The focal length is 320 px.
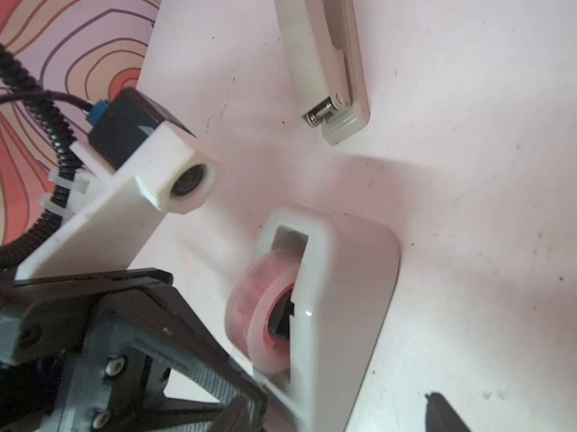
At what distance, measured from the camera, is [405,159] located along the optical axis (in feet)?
0.55

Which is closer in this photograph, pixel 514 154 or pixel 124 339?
pixel 514 154

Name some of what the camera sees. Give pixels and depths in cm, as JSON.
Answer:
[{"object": "stapler", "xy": [322, 53], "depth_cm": 18.7}, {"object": "tape dispenser", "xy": [343, 300], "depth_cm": 14.1}]

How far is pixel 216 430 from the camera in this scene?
80mm

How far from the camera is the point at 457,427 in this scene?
0.07 meters

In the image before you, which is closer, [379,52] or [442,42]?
[442,42]

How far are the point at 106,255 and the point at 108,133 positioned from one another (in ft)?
0.17

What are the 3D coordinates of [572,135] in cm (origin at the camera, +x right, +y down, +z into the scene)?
(11.2, -3.0, 11.0)

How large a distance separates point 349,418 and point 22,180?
643 mm

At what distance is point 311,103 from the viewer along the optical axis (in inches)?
7.37

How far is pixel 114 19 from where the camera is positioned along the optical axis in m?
0.62

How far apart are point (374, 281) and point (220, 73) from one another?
0.981 ft

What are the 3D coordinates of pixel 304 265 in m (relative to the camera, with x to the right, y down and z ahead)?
(0.008, 0.021, 0.142)

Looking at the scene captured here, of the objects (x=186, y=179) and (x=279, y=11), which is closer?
(x=186, y=179)

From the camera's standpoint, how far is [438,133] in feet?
0.51

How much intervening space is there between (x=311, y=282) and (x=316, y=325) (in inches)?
0.69

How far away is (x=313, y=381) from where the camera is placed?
5.62 inches

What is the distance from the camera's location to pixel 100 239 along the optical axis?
162 millimetres
